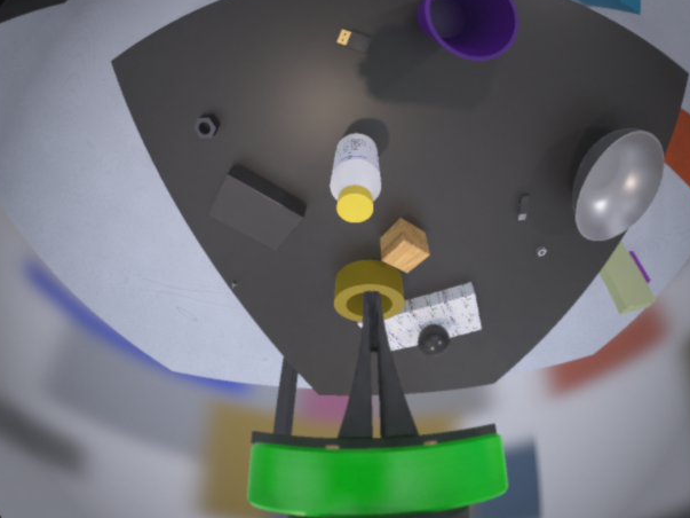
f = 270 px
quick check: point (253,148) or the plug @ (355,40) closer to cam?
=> The plug @ (355,40)
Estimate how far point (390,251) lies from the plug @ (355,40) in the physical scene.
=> ~0.250 m
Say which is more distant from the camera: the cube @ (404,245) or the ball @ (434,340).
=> The ball
